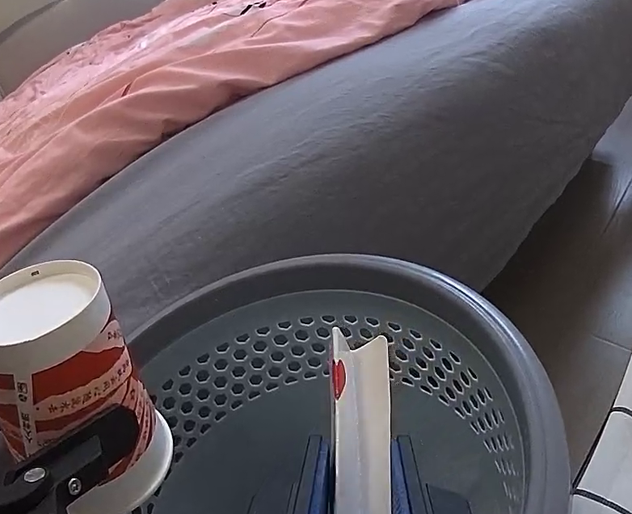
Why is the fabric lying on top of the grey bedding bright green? It's pink, not green.
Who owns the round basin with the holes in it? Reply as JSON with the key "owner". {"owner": "can't tell from the photo"}
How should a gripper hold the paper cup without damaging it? Gently, so it doesn't crush.
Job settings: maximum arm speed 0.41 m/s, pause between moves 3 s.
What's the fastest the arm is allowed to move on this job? The arm may move at up to 0.41 m/s.
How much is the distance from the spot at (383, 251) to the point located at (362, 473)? around 34.5 centimetres
